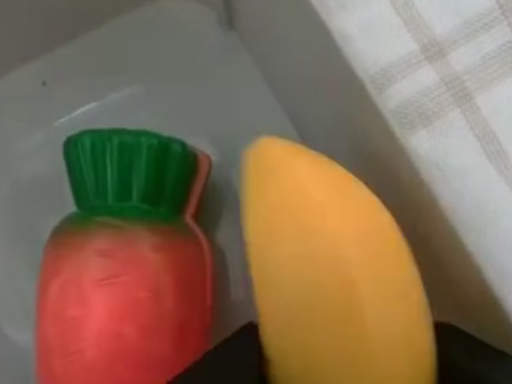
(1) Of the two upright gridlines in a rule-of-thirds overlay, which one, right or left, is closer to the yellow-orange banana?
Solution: right
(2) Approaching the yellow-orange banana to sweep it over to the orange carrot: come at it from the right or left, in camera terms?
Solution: right
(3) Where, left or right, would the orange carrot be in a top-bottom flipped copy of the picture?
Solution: left
